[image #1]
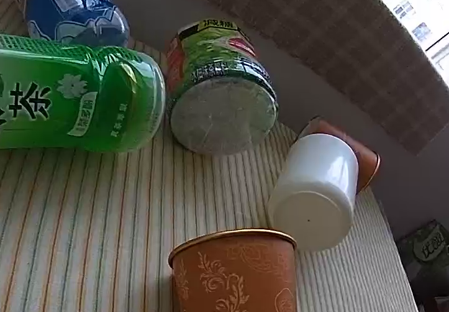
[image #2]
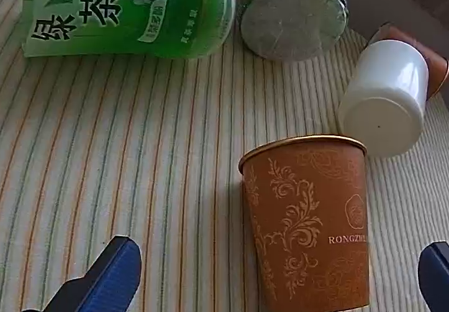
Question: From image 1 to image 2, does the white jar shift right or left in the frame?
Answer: right

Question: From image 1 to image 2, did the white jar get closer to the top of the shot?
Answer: yes

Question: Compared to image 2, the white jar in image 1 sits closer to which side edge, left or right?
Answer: left

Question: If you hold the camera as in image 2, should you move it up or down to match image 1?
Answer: up

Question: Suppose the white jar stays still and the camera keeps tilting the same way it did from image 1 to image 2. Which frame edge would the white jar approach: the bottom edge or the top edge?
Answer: the top edge

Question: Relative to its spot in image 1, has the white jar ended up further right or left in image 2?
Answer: right

